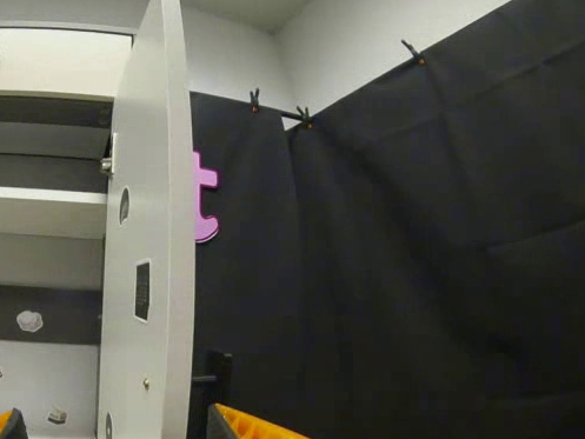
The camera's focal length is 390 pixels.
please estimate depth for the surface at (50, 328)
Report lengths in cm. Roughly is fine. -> 58
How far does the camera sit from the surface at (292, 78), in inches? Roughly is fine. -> 89
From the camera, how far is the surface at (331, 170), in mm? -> 1232
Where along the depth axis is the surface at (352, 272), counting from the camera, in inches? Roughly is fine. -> 43
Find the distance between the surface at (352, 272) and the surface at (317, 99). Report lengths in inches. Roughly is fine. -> 53
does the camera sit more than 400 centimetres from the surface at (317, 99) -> No
